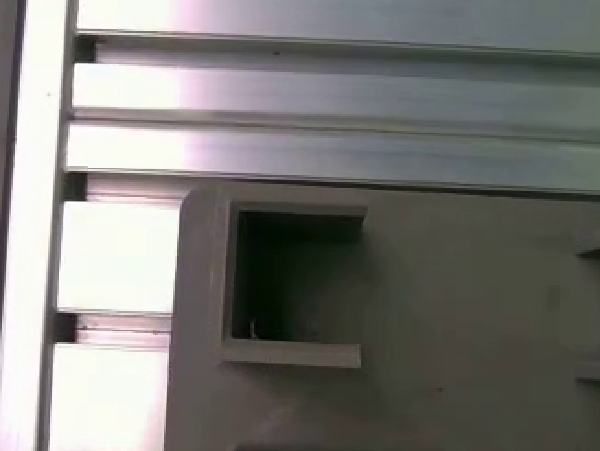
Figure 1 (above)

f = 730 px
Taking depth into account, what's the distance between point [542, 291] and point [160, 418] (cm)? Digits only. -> 10.9
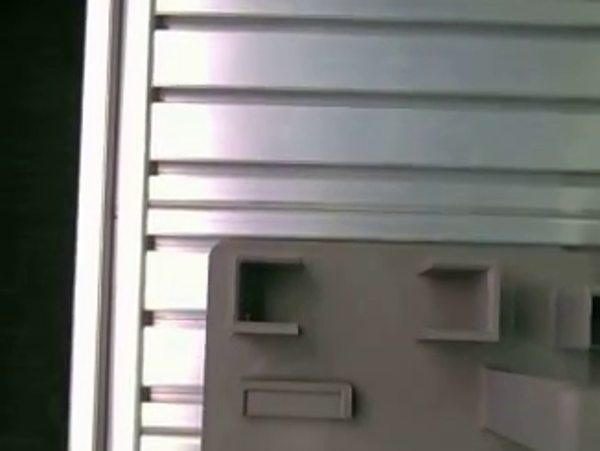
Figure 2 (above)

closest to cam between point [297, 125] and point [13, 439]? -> point [297, 125]
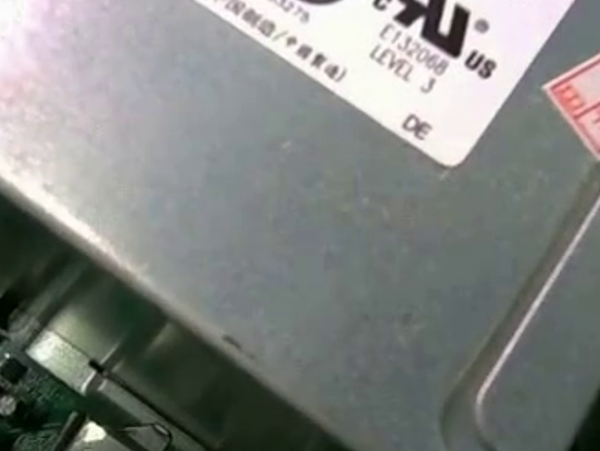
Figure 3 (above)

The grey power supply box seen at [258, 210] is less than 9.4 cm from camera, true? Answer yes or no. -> yes
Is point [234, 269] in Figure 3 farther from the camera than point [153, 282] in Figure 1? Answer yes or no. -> no
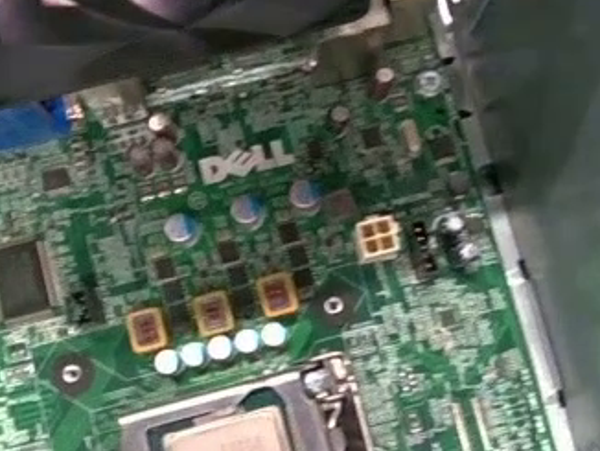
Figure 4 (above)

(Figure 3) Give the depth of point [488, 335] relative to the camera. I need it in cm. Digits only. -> 4.7
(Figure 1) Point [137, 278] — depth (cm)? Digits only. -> 20.3
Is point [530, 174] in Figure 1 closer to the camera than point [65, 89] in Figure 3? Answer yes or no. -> no
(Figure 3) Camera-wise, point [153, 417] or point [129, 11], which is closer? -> point [129, 11]
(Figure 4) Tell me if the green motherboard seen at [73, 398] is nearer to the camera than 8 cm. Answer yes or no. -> no
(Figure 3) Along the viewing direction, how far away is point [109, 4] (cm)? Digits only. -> 5.3
